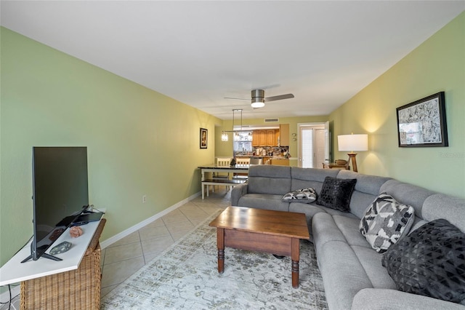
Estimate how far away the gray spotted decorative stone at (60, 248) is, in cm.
140.6
